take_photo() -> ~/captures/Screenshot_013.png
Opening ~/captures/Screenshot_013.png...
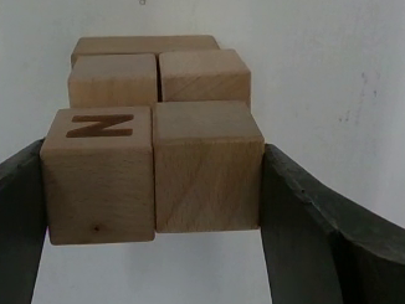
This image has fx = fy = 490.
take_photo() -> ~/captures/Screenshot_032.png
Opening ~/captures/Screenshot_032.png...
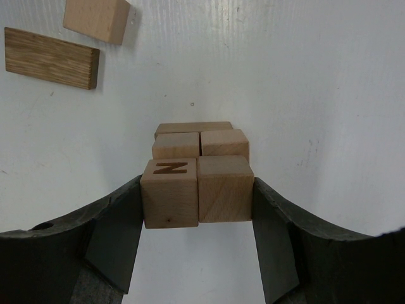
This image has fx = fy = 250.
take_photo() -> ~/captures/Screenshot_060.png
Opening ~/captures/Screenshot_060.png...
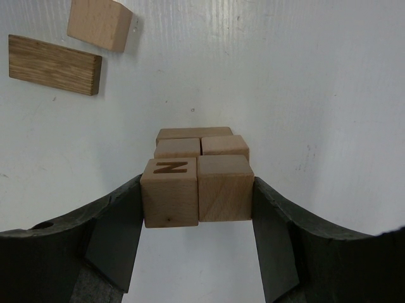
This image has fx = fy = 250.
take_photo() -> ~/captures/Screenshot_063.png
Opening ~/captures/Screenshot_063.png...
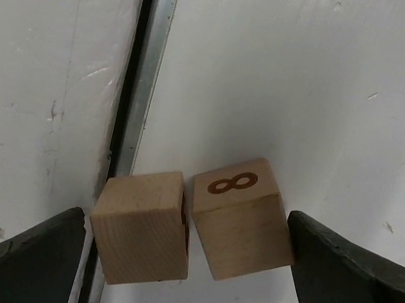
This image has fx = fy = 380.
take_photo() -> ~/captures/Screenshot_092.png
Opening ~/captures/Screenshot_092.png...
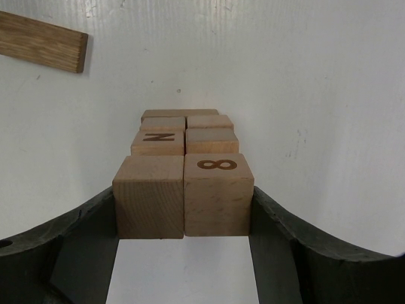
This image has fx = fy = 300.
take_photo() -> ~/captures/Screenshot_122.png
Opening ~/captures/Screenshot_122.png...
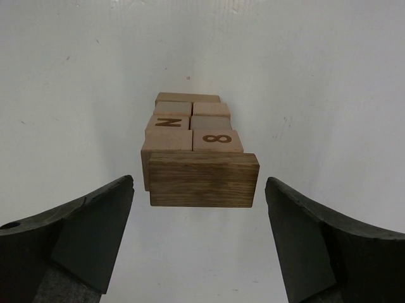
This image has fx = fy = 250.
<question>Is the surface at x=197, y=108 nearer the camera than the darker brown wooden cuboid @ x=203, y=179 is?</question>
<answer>Nope</answer>
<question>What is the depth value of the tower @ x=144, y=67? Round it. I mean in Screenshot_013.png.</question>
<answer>16 centimetres</answer>
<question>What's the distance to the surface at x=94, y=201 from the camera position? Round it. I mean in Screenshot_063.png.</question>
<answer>15 centimetres</answer>
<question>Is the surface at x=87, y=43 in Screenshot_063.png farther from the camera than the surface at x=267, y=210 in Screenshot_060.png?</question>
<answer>Yep</answer>
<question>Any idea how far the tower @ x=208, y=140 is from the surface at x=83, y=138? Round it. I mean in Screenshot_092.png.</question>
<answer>14 centimetres</answer>
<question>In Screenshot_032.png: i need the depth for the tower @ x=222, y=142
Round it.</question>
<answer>16 centimetres</answer>
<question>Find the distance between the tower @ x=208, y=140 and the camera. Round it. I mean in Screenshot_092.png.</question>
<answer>16 centimetres</answer>
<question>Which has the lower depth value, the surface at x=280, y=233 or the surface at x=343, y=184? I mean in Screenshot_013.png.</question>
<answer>The surface at x=280, y=233</answer>
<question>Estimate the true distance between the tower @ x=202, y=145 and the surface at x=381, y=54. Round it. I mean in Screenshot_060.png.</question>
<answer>17 centimetres</answer>
